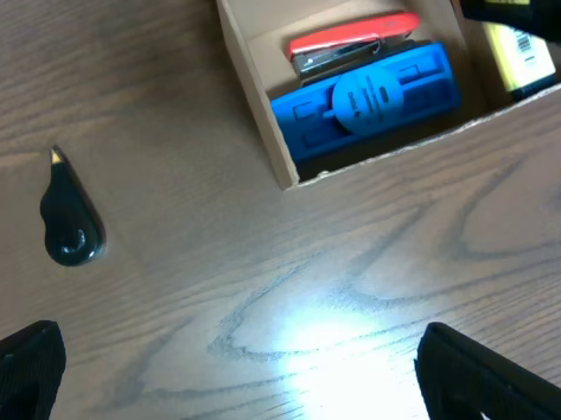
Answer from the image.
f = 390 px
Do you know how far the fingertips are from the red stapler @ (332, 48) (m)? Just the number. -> 0.273
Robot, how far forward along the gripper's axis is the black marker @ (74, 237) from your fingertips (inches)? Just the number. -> 7.7
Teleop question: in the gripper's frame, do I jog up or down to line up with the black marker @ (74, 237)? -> down
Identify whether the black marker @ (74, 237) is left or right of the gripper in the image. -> left
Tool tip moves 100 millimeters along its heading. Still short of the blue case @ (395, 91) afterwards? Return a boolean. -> True
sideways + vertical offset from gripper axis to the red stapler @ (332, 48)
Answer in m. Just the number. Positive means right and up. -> [0.076, 0.052]
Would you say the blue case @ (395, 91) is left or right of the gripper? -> right
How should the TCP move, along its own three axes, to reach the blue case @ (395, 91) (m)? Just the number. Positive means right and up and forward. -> [0.121, 0.023, 0.230]
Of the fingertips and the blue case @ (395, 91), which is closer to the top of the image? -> The blue case @ (395, 91)
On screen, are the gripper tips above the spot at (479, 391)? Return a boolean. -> True
